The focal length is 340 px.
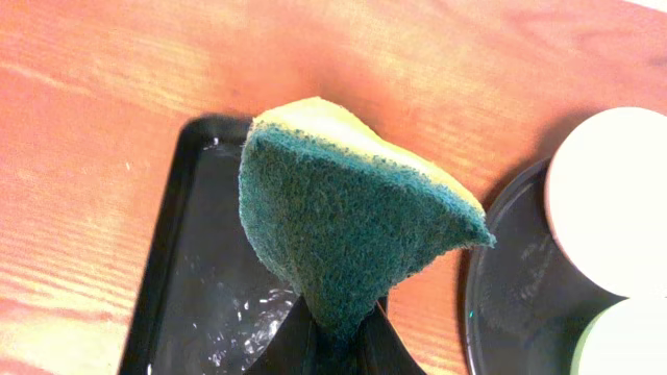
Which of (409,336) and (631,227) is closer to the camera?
(409,336)

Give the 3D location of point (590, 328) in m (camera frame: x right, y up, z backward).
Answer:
(0.239, -0.132, -0.315)

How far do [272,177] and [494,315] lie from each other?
31.3 centimetres

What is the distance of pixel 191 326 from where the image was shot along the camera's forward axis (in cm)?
27.5

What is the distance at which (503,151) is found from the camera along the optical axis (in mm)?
369

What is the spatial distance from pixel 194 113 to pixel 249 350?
0.743ft

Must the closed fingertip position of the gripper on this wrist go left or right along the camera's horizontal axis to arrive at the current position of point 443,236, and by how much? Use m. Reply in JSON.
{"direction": "right", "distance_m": 0.023}

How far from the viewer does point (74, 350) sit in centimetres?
26.3

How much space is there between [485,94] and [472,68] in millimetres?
36

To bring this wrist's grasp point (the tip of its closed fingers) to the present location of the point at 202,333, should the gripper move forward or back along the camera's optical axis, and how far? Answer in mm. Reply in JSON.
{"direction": "forward", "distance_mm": 180}

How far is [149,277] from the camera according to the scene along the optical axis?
256 millimetres

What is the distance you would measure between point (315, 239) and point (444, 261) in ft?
0.93

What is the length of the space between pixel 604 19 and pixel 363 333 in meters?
0.58

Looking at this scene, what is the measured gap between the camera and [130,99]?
0.33 meters

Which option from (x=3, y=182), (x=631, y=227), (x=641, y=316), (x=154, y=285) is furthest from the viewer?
(x=631, y=227)

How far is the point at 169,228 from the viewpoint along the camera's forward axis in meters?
0.28

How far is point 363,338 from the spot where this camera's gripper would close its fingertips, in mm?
28

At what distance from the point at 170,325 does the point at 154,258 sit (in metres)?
0.06

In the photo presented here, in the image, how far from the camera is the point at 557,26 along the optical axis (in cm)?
43.4

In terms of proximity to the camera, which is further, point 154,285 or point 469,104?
point 469,104

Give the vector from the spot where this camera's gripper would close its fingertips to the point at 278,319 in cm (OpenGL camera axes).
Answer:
(-4.8, -7.7, -19.1)

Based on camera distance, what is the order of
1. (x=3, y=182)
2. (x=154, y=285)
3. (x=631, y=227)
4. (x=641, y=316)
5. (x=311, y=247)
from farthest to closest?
1. (x=631, y=227)
2. (x=641, y=316)
3. (x=3, y=182)
4. (x=154, y=285)
5. (x=311, y=247)

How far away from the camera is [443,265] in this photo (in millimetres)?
324

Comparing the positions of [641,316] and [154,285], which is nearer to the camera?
[154,285]

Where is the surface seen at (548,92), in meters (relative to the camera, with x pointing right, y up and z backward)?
(0.254, 0.115, -0.401)

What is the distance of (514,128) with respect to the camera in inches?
14.94

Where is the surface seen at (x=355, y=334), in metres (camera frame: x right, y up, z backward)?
(0.005, -0.034, -0.078)
